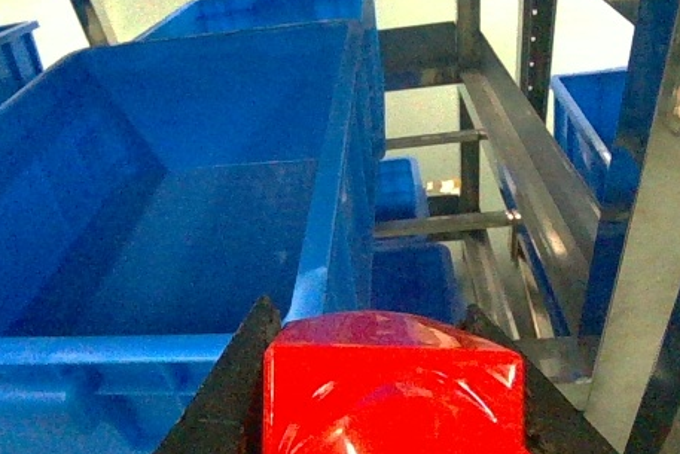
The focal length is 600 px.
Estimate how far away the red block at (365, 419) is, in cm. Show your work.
Actual span ≈ 3.0 cm
Edge pixels: (262, 419), (524, 419)
Span in pixels = 524 - 262 = 262 px
Depth = focal length × actual span / span in pixels = 600 × 3.0 / 262 = 6.9 cm
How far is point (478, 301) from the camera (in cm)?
110.4
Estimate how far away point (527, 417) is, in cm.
7.1
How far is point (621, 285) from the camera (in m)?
0.340
